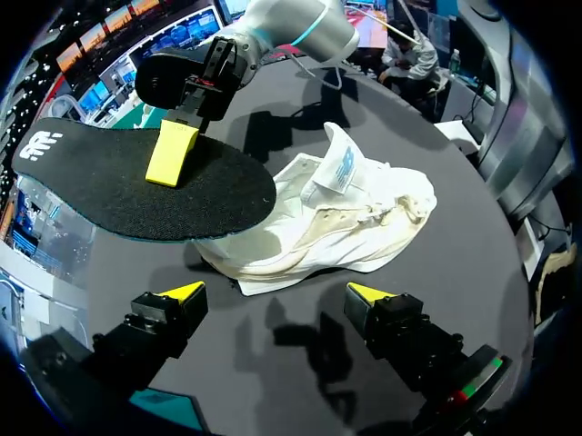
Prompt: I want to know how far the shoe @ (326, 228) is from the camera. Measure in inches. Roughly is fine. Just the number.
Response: 6

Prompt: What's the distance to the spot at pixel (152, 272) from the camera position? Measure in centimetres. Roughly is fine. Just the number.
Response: 27

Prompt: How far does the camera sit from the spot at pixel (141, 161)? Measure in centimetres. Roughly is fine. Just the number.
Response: 10

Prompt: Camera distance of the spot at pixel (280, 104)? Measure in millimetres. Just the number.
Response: 436

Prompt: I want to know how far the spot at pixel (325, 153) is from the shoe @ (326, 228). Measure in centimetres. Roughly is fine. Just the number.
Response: 21

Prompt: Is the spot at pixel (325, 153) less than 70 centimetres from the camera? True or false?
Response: true

